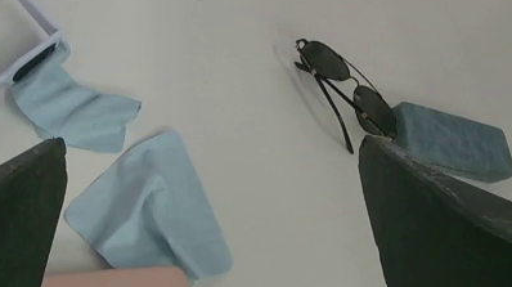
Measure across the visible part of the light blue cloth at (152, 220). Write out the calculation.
Physical size ≈ 11.0 cm
Edges: (94, 246), (206, 197)
Apparent size = sqrt((206 - 94)^2 + (246 - 197)^2) = 122 px
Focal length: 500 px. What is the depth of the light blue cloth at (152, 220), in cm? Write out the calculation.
Depth = focal length * physical size / apparent size = 500 * 11.0 / 122 = 45.1 cm
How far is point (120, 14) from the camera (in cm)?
53.4
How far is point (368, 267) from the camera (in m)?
0.486
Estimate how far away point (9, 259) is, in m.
0.107
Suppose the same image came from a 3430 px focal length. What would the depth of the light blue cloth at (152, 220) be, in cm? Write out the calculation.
Depth = focal length * physical size / apparent size = 3430 * 11.0 / 122 = 309.3 cm
